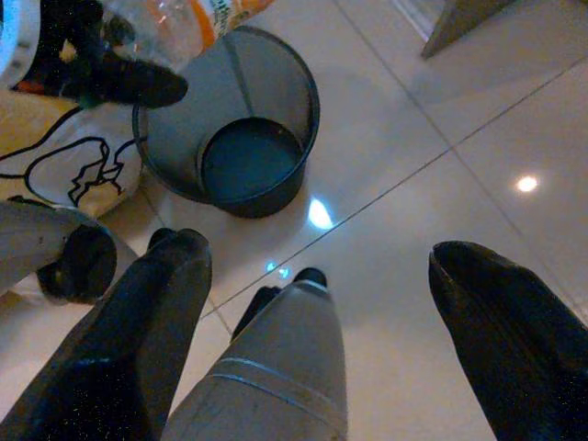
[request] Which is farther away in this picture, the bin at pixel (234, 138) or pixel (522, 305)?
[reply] The bin at pixel (234, 138), I'd say.
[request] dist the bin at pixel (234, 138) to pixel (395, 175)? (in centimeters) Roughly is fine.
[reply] 32 cm or so.
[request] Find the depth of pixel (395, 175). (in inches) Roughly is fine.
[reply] About 28 in from the camera.
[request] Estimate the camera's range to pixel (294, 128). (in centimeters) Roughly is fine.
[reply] 68 cm, roughly.
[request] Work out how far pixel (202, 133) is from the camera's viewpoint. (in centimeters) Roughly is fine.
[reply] I'd estimate 69 cm.
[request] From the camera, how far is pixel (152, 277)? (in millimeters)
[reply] It's roughly 72 mm from the lens.
